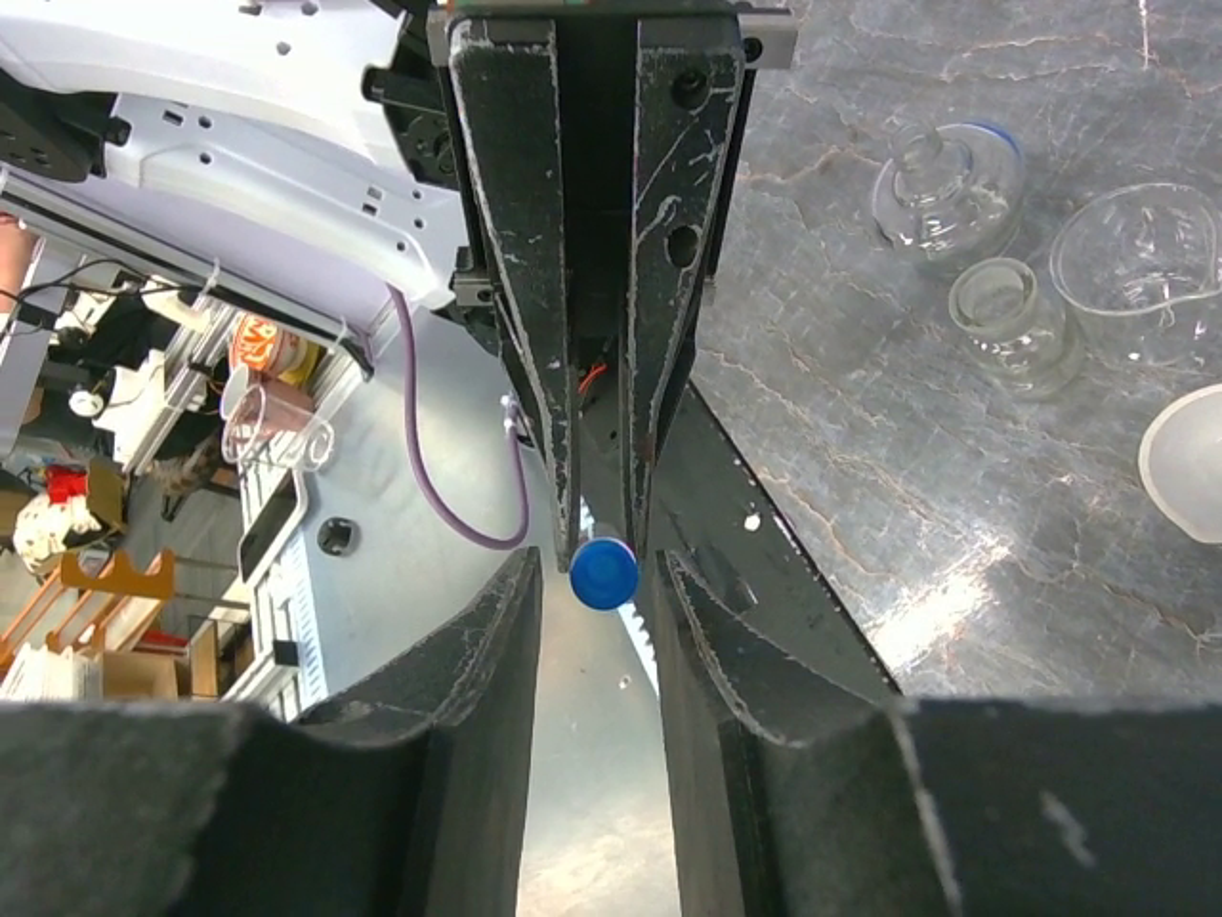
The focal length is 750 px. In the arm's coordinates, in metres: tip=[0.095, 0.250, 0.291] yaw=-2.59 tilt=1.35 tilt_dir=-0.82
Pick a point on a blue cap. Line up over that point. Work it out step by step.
Blue cap: pixel (604, 574)
Going straight down, the gripper lands at: (597, 564)
Gap right in the picture ~ 0.004 m
Gap up in the picture ~ -0.003 m
Picture right, in the arm's axes = (cos(yaw), sin(yaw)) = (cos(-2.59), sin(-2.59)) = (-0.852, -0.524)
Picture up, in the arm's axes = (-sin(yaw), cos(yaw)) = (0.524, -0.852)
Move = gap right * picture right + gap up * picture up = 0.004 * (-0.852, -0.524) + (-0.003) * (0.524, -0.852) = (-0.005, 0.000) m
New position = tip + move = (0.095, 0.250) + (-0.005, 0.000) = (0.090, 0.250) m
Length of the move = sqrt((-0.005)**2 + 0.000**2) = 0.005 m
Lined up to begin with (within 0.02 m)? 0.005 < 0.02, so yes
